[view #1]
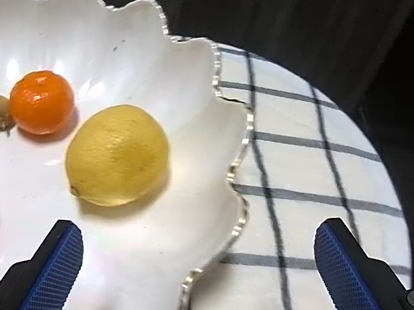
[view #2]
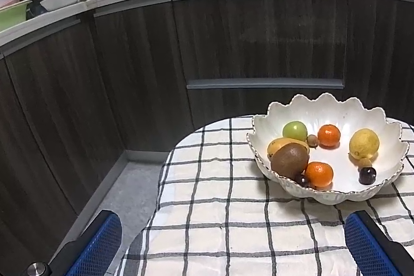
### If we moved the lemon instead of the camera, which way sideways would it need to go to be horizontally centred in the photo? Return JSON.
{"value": "left"}

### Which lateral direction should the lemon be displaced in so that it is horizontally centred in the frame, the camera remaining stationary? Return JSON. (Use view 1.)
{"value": "right"}

